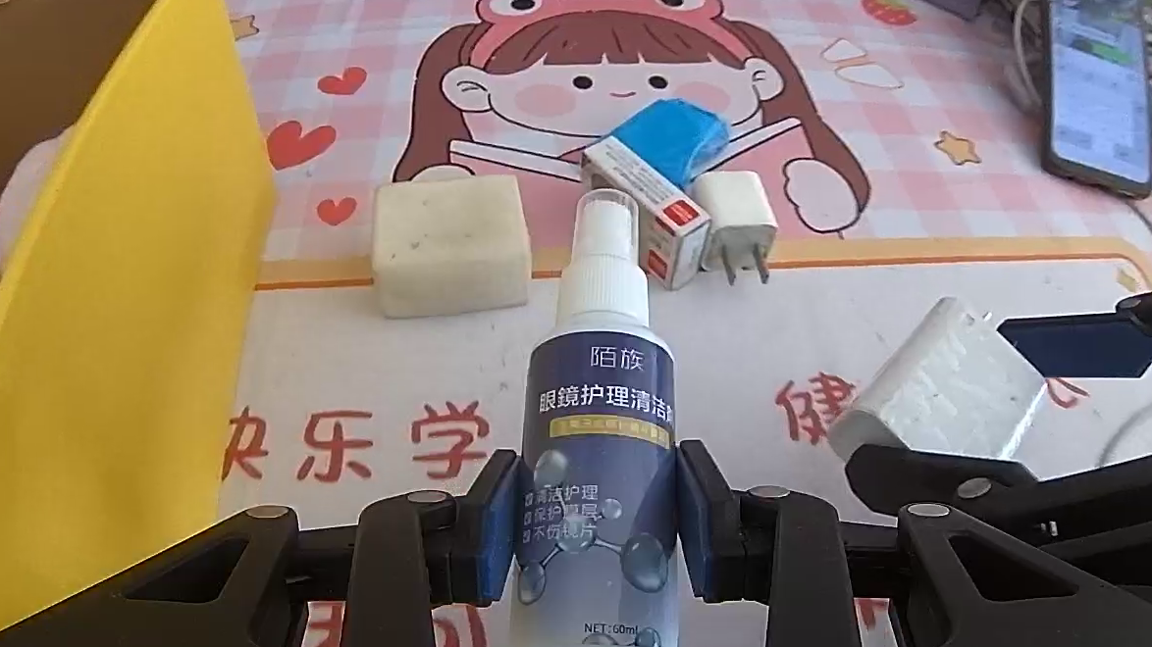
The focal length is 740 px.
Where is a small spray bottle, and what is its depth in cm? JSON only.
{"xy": [599, 483], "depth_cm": 13.0}
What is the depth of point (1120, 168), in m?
0.327
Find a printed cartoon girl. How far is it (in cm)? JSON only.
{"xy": [516, 89], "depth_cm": 34.0}
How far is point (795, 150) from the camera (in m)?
0.327
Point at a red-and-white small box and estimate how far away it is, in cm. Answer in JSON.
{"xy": [675, 226], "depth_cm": 24.9}
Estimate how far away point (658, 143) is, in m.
0.290
